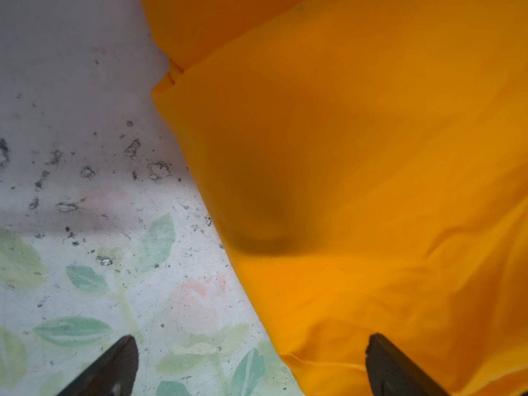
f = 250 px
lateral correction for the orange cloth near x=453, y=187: right
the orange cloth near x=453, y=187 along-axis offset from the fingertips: 4.5cm
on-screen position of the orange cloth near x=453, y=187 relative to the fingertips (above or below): above
